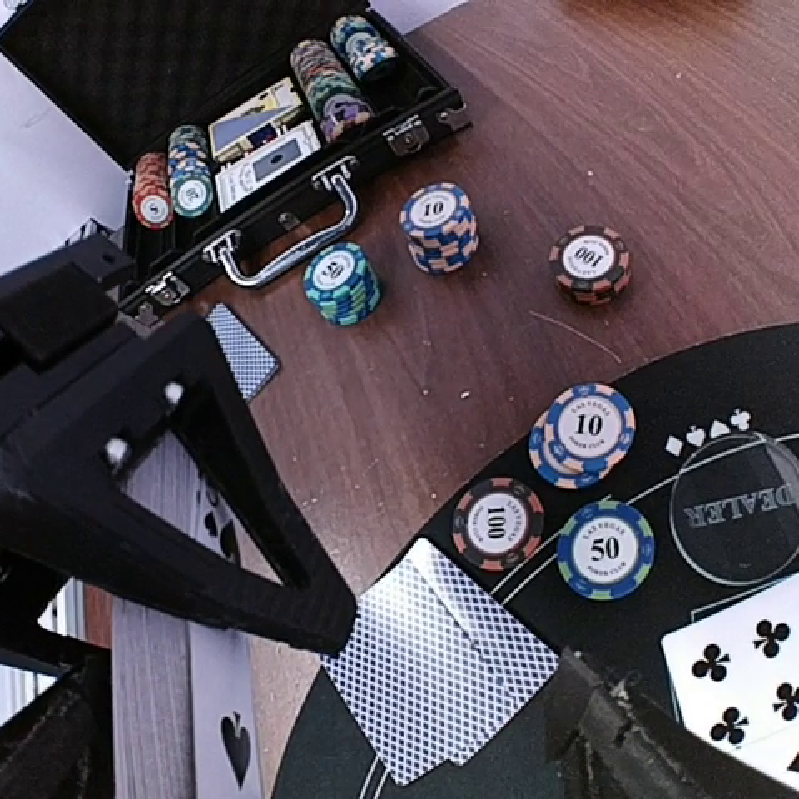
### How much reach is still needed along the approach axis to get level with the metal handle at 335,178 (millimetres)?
321

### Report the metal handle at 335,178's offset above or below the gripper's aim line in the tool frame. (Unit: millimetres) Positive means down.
-75

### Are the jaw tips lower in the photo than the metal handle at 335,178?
yes

